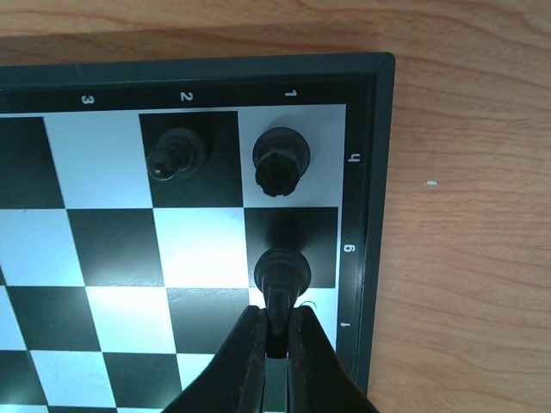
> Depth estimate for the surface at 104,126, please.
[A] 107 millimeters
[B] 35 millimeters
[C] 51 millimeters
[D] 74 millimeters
[A]
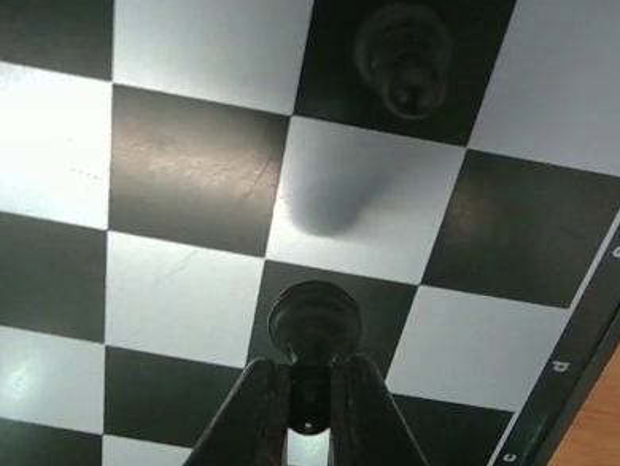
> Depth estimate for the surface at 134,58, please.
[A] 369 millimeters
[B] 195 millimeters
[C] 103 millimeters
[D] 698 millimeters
[C]
